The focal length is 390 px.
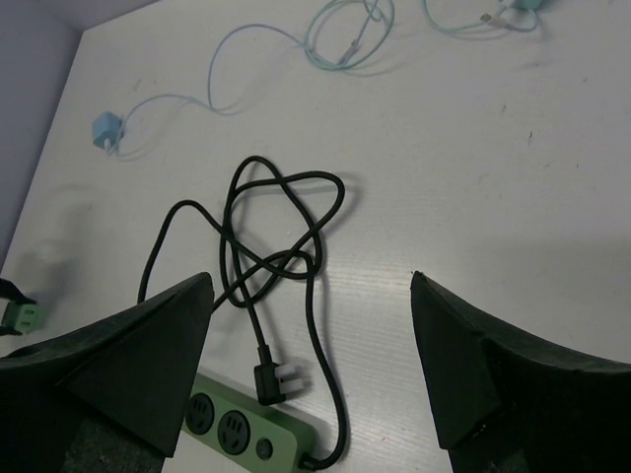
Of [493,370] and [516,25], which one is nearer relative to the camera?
[493,370]

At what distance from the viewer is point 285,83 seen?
0.477 metres

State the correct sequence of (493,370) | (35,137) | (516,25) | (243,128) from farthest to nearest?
(35,137) > (243,128) > (516,25) > (493,370)

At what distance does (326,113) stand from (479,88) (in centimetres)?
16.1

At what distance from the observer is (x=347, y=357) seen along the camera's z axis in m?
0.347

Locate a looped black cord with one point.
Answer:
[281, 247]

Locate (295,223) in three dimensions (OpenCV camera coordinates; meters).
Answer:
(-0.030, -0.012, 0.413)

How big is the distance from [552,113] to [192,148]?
42.4 centimetres

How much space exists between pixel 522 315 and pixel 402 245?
0.365ft

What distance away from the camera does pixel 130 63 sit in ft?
2.201

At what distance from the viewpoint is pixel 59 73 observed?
77.7 cm

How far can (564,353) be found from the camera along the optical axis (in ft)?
0.249

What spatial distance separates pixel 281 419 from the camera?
1.119 ft

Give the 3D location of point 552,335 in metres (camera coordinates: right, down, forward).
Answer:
(0.166, 0.073, 0.279)

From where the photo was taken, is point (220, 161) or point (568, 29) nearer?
point (568, 29)

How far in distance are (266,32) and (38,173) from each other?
0.527 meters

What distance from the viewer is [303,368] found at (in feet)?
1.195

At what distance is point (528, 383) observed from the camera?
0.063 metres
